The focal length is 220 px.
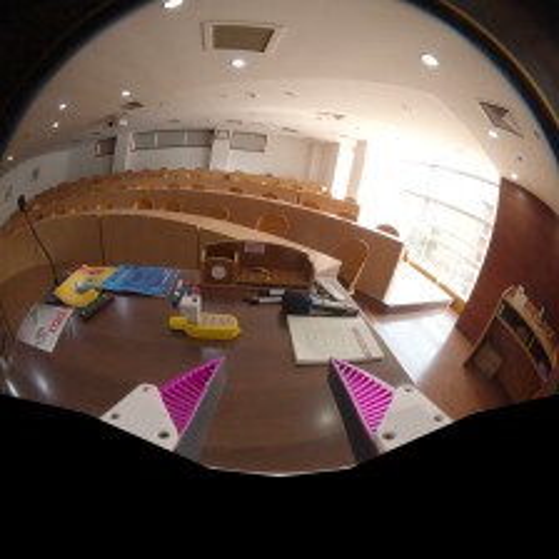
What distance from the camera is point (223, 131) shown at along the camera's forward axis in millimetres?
5733

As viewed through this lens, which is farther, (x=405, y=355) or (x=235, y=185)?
(x=235, y=185)

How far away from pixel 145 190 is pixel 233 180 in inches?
67.89

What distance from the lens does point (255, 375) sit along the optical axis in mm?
444

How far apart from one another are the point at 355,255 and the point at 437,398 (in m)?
1.701

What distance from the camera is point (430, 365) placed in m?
1.777

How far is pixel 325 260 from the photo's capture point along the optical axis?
165.8 centimetres

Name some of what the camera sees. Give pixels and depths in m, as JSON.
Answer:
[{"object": "dark brown wooden table", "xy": [250, 400], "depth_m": 0.384}]

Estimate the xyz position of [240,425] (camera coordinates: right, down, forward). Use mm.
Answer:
(-71, 269, 328)

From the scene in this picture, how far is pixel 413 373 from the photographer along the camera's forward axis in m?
1.689

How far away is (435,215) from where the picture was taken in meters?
3.480

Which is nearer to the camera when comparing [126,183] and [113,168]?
[126,183]

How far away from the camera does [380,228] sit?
2.834 meters

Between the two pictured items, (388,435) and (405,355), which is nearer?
(388,435)

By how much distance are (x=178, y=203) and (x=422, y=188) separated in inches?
187.48

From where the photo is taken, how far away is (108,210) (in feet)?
7.203

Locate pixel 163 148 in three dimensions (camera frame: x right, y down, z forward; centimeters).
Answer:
(-392.6, -439.3, 558.2)

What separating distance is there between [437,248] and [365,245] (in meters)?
2.754
